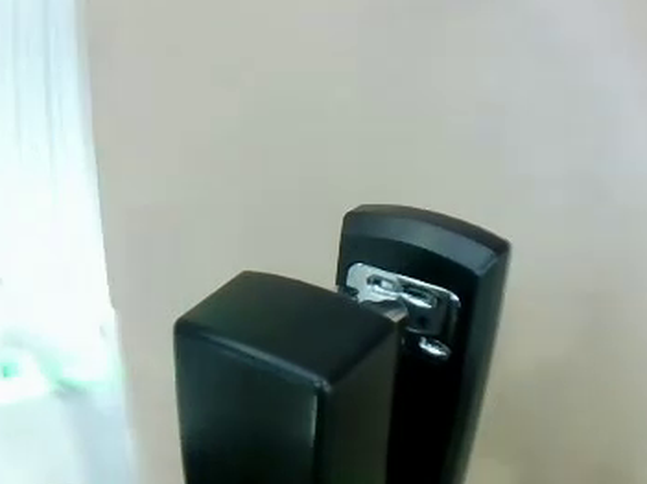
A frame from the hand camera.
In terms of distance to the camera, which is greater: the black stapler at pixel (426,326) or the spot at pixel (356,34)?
The spot at pixel (356,34), by depth.

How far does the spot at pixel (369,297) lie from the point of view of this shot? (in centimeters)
I'd estimate 11.9 centimeters.

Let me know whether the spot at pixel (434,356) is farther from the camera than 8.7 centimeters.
Yes

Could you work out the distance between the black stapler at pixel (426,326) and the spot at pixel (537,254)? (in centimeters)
Straight line: 10.4 centimeters.

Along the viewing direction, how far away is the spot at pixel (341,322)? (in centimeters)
Maybe 9.2 centimeters.

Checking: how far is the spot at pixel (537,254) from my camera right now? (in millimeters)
About 205 millimeters.

